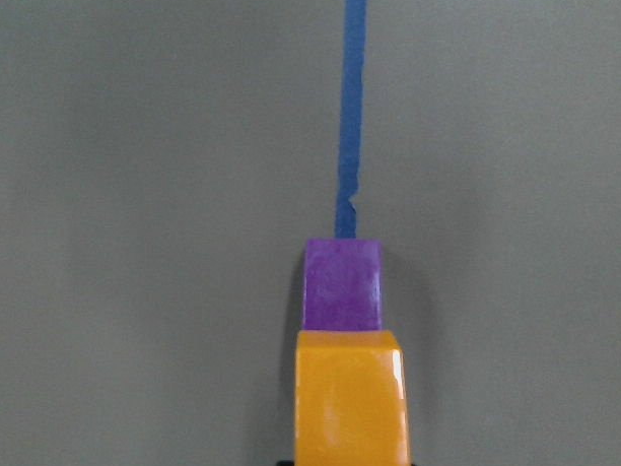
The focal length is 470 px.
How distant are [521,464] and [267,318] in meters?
0.131

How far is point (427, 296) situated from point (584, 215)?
3.07 inches

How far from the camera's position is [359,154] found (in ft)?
0.712

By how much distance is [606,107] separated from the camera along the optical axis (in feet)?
0.685

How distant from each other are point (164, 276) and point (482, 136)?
161 millimetres

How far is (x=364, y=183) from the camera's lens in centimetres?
21.7

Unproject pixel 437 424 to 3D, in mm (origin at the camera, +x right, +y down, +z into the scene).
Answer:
(58, 87, 212)

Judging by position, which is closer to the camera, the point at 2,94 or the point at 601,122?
the point at 601,122

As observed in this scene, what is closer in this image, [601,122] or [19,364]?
[601,122]

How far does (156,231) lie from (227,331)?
2.29 inches

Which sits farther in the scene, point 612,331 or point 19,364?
point 19,364

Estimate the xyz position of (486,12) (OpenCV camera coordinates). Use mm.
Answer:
(80, -100, 213)

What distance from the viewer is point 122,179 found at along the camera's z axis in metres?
0.226

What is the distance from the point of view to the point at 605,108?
0.209 metres

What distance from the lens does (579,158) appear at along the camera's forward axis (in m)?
0.209

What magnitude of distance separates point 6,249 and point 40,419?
8.5 cm

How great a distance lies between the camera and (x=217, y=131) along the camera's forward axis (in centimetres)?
22.2

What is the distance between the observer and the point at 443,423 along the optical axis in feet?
0.696

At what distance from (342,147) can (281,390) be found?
0.116m

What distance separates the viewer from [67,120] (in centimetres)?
22.8

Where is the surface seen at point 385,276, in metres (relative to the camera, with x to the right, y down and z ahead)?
(0.034, 0.020, 0.215)
